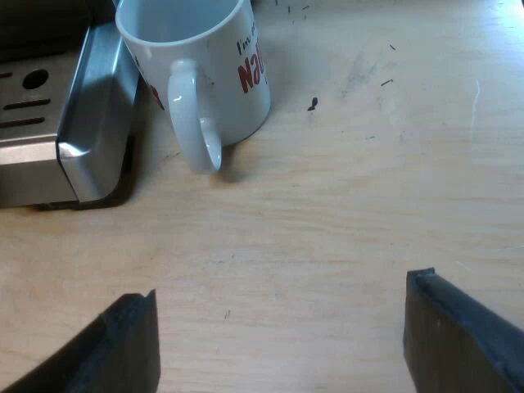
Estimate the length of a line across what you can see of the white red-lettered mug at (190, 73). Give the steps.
Actual size ≈ 7.6 cm
Opposite edges: (153, 92), (259, 40)
Size in the image = √((259 - 153)² + (92 - 40)²) = 118 px
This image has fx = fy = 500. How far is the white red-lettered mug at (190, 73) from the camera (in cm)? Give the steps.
Distance from the camera = focal length · actual size / size in the image = 500 · 7.6 / 118 = 32.2 cm
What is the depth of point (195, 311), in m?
0.296
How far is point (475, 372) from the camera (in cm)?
8.1
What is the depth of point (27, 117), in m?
0.324
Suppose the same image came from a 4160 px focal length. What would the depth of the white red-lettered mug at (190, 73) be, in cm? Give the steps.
Distance from the camera = focal length · actual size / size in the image = 4160 · 7.6 / 118 = 267.9 cm
